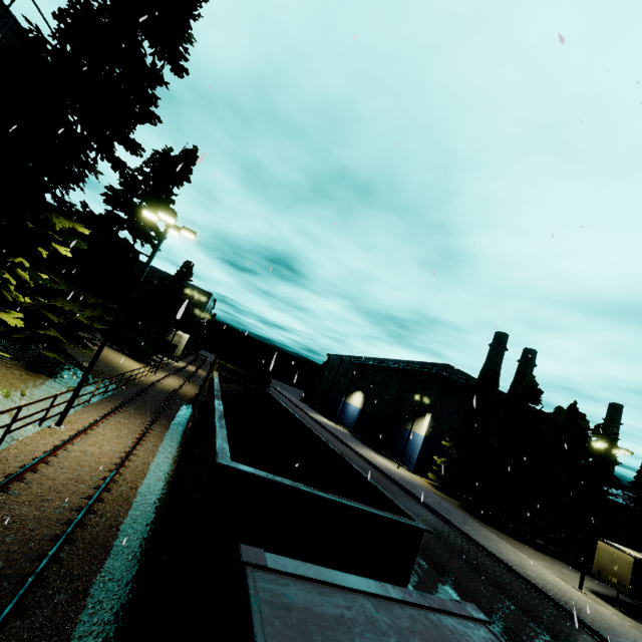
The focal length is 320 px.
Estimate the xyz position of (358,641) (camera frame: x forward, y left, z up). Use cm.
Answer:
(210, -25, -210)

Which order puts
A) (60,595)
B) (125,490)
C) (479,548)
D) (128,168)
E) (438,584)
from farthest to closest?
1. (479,548)
2. (438,584)
3. (128,168)
4. (125,490)
5. (60,595)

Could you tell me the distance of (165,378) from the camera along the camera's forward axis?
34906 mm

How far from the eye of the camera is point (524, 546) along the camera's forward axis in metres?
28.1

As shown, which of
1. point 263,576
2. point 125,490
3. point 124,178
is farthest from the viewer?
point 124,178

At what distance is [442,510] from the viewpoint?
28.1 m

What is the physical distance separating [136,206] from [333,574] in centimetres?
2329

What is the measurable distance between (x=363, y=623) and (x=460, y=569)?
1949 centimetres

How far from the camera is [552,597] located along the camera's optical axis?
17.5 m

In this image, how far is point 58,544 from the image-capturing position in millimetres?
7035

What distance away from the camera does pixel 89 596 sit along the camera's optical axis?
6.49 m

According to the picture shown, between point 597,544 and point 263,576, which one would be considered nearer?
point 263,576

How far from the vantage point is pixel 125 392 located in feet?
74.9

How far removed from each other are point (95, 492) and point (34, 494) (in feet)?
5.09

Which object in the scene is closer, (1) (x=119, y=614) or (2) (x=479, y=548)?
(1) (x=119, y=614)

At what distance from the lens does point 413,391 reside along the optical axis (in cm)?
5222

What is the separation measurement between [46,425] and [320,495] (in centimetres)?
1470

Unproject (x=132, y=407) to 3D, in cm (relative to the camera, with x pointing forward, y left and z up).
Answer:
(1991, 1166, -538)

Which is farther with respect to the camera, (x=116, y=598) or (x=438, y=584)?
(x=438, y=584)

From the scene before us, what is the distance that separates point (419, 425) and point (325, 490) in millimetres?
46710

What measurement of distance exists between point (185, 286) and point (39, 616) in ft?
139

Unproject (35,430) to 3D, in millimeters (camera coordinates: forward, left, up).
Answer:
(12328, 10960, -4219)

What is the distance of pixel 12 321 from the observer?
12.9 m
